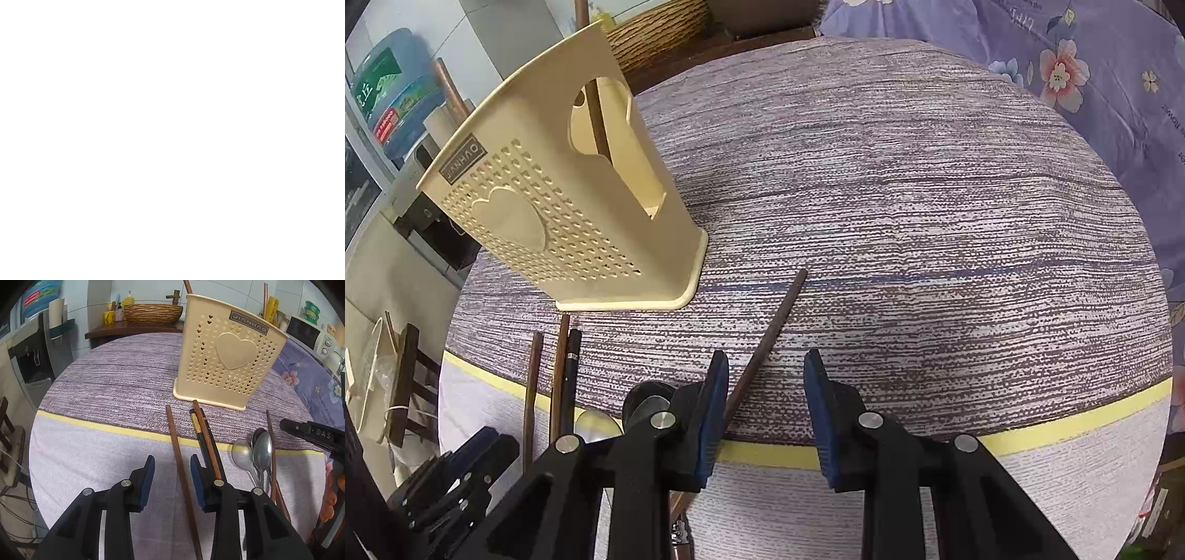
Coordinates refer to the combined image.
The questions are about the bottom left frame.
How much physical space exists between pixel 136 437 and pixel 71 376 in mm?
235

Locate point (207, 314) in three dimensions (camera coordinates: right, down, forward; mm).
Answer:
(36, -117, 101)

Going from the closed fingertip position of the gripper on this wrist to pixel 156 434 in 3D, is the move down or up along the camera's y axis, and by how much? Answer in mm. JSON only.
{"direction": "up", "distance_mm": 23}

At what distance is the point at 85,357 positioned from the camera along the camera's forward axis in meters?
0.28

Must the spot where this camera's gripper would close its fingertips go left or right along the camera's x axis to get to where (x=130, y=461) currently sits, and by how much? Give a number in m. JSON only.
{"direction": "left", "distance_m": 0.046}

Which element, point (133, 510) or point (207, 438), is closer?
point (133, 510)

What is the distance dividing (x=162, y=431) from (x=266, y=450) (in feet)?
0.46

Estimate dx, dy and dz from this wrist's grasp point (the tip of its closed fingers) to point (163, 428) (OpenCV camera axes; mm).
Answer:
(-12, -29, 37)

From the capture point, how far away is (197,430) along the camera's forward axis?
165mm

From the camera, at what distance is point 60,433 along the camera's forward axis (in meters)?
0.14

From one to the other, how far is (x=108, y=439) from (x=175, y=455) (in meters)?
0.08

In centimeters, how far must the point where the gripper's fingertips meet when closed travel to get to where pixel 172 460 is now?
1.3

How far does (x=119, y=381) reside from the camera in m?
0.22

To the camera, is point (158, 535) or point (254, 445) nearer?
point (158, 535)

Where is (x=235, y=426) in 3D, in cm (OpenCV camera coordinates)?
(9.7, 0.2, 18.8)

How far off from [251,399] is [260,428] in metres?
0.11

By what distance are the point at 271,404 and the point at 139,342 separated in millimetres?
425

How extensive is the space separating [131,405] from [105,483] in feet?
0.37

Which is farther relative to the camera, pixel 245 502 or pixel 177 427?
pixel 177 427

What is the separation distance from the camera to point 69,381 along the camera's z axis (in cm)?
20.5

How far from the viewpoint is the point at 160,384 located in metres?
0.22

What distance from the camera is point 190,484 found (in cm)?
12.8

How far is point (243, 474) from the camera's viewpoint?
14.0 centimetres

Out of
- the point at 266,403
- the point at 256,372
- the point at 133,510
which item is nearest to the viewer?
the point at 133,510

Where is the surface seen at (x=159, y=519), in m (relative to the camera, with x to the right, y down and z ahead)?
(-0.013, 0.090, 0.101)

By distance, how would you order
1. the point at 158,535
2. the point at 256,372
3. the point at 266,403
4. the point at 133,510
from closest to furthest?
the point at 133,510, the point at 158,535, the point at 256,372, the point at 266,403

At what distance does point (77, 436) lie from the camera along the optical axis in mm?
140
